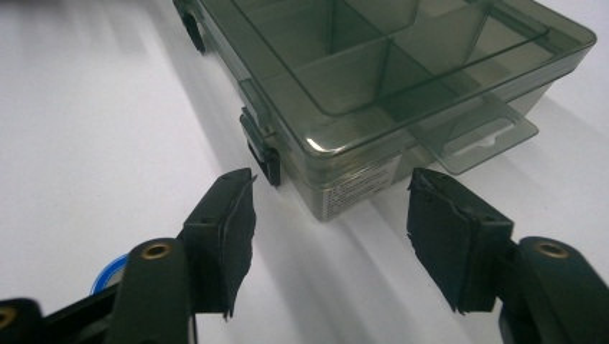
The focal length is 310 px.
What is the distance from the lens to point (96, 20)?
0.232 metres

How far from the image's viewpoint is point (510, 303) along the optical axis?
0.199 feet

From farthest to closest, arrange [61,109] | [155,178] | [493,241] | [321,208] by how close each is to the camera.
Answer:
1. [61,109]
2. [155,178]
3. [321,208]
4. [493,241]

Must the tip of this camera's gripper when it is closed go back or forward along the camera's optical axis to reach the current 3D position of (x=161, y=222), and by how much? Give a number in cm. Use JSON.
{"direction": "forward", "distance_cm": 2.5}

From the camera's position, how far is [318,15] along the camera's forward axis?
0.168 meters

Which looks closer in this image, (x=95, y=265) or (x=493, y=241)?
(x=493, y=241)

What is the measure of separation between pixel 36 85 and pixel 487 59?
0.249 metres

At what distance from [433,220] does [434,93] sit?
0.170ft

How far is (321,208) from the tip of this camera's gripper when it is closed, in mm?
15

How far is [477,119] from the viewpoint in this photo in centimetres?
11.8

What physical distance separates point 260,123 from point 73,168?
10.7 centimetres

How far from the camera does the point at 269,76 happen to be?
0.384 feet

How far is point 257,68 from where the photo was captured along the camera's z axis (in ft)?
0.393

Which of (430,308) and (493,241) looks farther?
(430,308)

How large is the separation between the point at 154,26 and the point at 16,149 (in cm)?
12.1

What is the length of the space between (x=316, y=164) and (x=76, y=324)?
0.224 feet

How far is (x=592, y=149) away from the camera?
0.153 m

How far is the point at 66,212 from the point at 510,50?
20.4cm

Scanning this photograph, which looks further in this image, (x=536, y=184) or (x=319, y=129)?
(x=536, y=184)

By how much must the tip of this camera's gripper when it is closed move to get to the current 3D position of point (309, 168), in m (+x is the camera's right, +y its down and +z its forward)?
(-0.007, -0.008, -0.012)

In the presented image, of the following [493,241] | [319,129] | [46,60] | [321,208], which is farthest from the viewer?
[46,60]

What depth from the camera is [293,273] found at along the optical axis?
0.124 meters

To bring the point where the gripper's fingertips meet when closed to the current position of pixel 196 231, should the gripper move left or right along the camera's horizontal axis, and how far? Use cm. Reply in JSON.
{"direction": "left", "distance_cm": 3.1}

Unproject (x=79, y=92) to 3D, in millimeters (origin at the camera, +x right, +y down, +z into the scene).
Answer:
(-136, -48, 188)

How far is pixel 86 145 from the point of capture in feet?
0.538

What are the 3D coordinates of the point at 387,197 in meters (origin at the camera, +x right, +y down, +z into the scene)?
(0.038, 0.011, 0.142)

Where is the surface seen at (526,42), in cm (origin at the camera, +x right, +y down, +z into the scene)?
(9.2, -5.4, 12.8)
